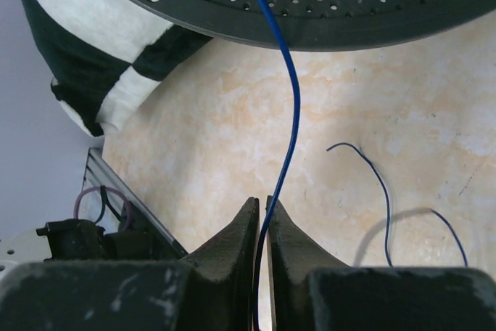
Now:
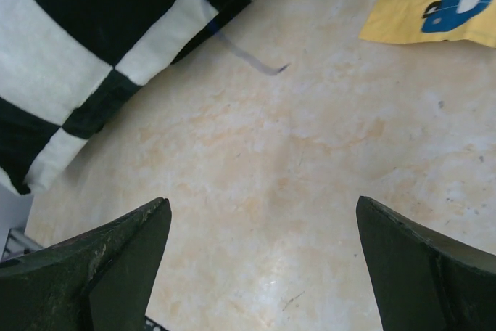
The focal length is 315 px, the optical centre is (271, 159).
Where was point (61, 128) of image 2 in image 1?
[131, 66]
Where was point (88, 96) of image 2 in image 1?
[163, 32]
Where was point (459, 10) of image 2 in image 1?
out of view
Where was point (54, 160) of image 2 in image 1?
[126, 100]
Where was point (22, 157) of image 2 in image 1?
[92, 94]
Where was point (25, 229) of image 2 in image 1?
[102, 153]
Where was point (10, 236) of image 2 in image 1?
[90, 155]
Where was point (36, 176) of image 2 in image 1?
[108, 115]
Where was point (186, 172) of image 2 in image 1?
[280, 147]
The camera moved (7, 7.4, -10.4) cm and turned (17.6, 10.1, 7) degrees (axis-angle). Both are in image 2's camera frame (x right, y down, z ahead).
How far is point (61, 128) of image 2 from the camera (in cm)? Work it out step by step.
In image 1: (131, 66)
Lens distortion: small
Corrected for the turn = (131, 66) rotated by (-17.6, -10.1, -7) degrees = (59, 183)
Disparity in y = 183 − 128 = 55 px
Pixels from centre = 183 − 159 = 24 px
Depth = (focal length × move down − pixels from centre × move ahead) ÷ disparity = (315 × 7.4 − 24 × (-10.4)) ÷ 55 = (2331 − (-249.6)) ÷ 55 = 2580.6 ÷ 55 = 46.9 cm
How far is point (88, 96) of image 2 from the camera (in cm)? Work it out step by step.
In image 1: (163, 32)
Lens distortion: small
Corrected for the turn = (163, 32) rotated by (-17.6, -10.1, -7) degrees = (97, 147)
Disparity in y = 147 − 96 = 51 px
Pixels from centre = 147 − 159 = -12 px
Depth = (focal length × move down − pixels from centre × move ahead) ÷ disparity = (315 × 7.4 − (-12) × (-10.4)) ÷ 51 = (2331 − 124.8) ÷ 51 = 2206.2 ÷ 51 = 43.3 cm
